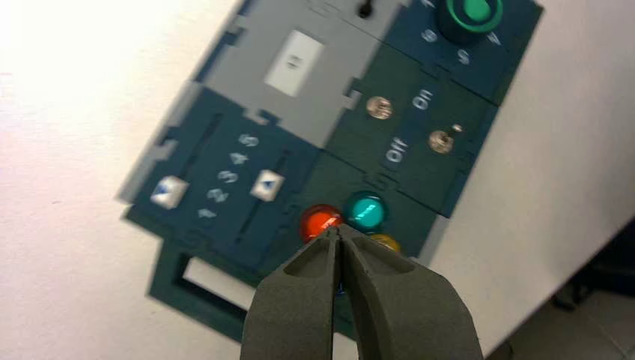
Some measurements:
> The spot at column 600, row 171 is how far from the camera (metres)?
Roughly 0.354 metres
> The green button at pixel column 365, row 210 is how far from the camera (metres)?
Roughly 0.231 metres
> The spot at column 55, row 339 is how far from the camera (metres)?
Roughly 0.287 metres
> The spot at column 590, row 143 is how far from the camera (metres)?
Roughly 0.356 metres
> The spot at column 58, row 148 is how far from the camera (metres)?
Roughly 0.304 metres
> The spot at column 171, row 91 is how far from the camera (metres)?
Roughly 0.320 metres
